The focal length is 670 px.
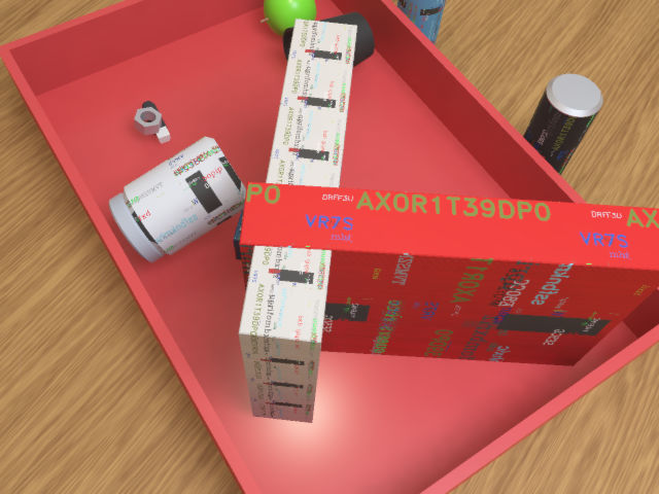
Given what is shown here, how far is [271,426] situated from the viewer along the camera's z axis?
0.59m

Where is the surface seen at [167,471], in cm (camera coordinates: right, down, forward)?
(-13.7, 19.0, 57.1)

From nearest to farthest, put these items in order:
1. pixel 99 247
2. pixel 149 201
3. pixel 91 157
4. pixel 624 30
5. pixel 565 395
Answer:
pixel 565 395 → pixel 149 201 → pixel 99 247 → pixel 91 157 → pixel 624 30

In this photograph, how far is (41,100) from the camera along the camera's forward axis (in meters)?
0.76

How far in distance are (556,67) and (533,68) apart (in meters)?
0.03

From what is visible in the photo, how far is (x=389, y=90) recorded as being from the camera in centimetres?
79.2

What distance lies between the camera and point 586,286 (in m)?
0.49

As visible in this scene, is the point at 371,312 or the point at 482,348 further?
the point at 482,348

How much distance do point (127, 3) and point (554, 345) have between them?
1.860 feet

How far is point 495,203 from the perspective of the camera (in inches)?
19.08

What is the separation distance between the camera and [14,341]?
2.036 feet

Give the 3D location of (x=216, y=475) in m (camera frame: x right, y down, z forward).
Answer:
(-0.095, 0.194, 0.571)

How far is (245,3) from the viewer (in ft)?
2.73

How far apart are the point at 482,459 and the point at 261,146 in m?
0.40

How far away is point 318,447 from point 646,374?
0.32 metres

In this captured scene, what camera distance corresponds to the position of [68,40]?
72.8cm

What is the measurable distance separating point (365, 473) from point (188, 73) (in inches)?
19.32

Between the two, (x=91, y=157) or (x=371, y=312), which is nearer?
(x=371, y=312)

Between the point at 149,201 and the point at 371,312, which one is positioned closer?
the point at 371,312

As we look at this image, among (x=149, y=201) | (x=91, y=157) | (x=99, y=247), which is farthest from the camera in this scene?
(x=91, y=157)

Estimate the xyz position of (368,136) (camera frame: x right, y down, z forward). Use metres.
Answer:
(0.043, -0.124, 0.756)

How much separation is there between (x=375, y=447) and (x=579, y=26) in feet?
1.99

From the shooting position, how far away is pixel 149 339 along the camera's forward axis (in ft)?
2.06
